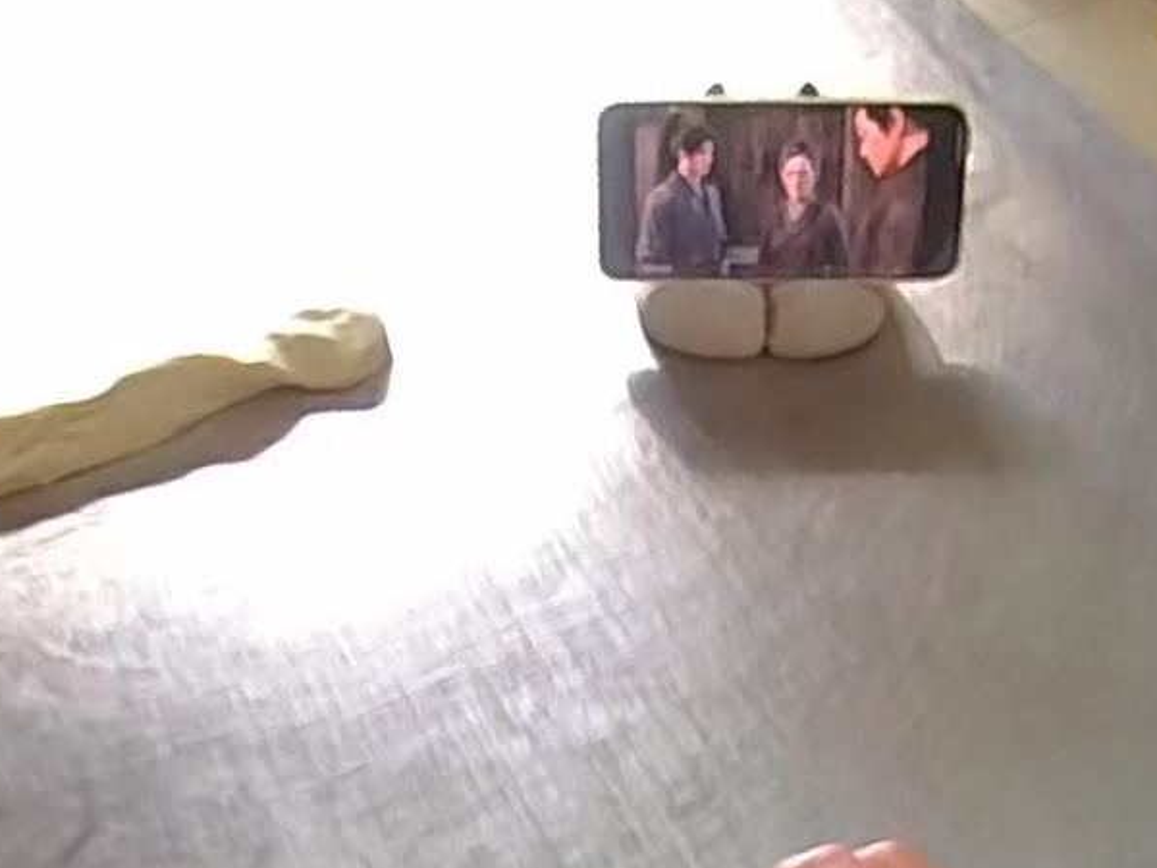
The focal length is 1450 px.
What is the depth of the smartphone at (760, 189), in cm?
59.3
